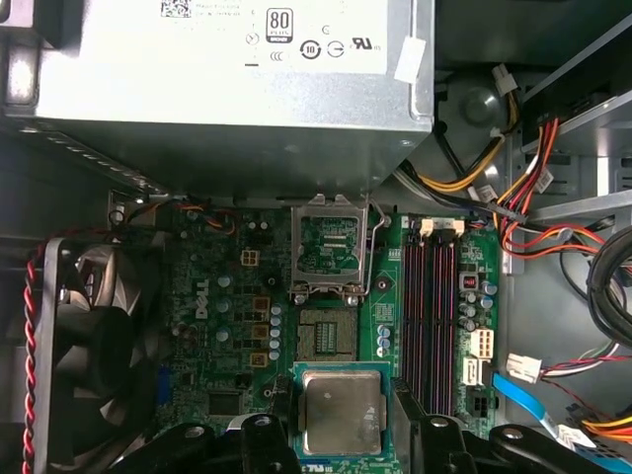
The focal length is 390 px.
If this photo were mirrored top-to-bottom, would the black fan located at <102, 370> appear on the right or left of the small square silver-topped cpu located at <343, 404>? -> left
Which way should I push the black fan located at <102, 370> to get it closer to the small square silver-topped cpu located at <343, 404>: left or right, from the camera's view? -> right
